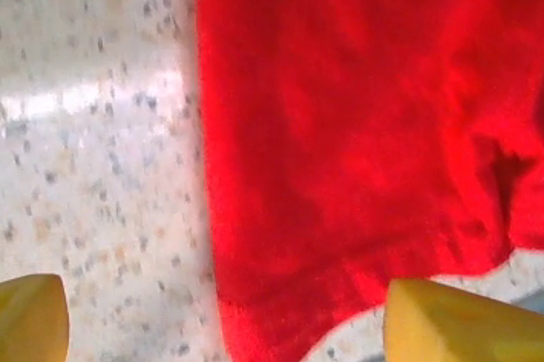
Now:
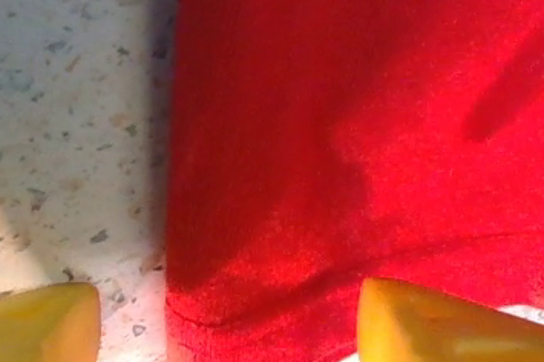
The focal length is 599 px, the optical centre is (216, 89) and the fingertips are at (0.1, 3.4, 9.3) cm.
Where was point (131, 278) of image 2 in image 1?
[195, 284]
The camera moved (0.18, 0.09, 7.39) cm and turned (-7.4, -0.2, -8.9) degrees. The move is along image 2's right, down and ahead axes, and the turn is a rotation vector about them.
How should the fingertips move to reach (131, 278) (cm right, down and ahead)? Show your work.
Match in image 1: (195, 284)
Lens distortion: small
With the camera's turn undone = (195, 284) rotated by (7.4, 0.2, 8.9) degrees = (175, 197)
Disparity in y = 197 - 278 = -81 px
Pixels from centre = 197 - 89 = 108 px
Depth = (focal length · move down - pixels from centre · move ahead) / disparity = (599 · 0.09 - 108 · 7.39) / (-81) = (53.91 - 798.12) / (-81) = -744.21 / (-81) = 9.2 cm
Right of the camera = (x - centre x) · depth / focal length = (131 - 216) · 9.2 / 599 = -1.3 cm
Down from the camera = (y - centre y) · depth / focal length = (278 - 89) · 9.2 / 599 = 2.9 cm
Offset = (right, down, depth) - fingertips = (-1.3, 2.9, 9.2) - (0.1, 3.4, 9.3) = (-1.4, -0.5, -0.1) cm
Between the fingers? yes
